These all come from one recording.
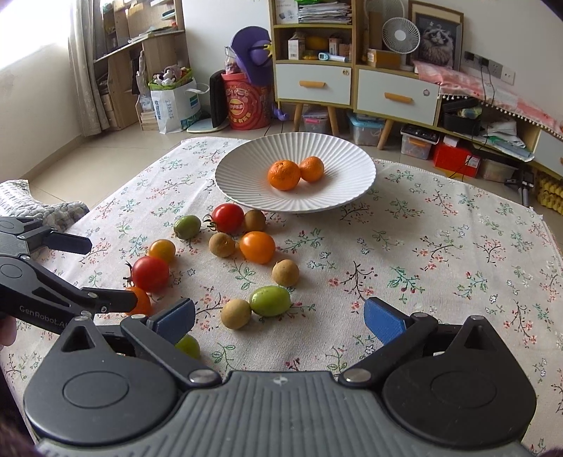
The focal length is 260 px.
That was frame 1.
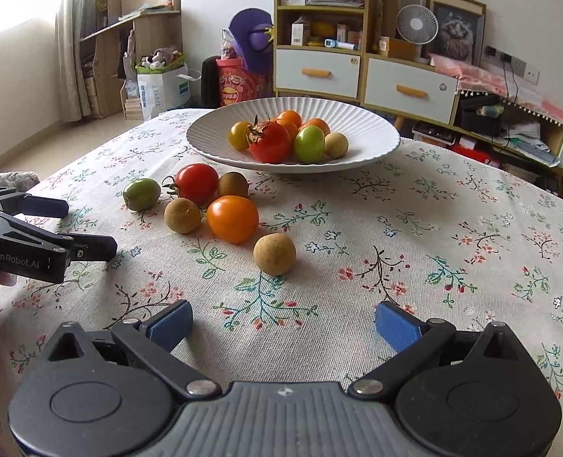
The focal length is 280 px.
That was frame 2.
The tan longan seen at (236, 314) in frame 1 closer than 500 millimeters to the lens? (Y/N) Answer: Y
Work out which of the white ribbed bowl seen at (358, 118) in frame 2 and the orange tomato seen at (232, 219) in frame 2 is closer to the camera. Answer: Looks like the orange tomato.
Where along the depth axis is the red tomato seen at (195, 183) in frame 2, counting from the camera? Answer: It's about 215 millimeters away.
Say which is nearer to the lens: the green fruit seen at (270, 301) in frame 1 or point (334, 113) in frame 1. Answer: The green fruit seen at (270, 301) in frame 1, it seems.
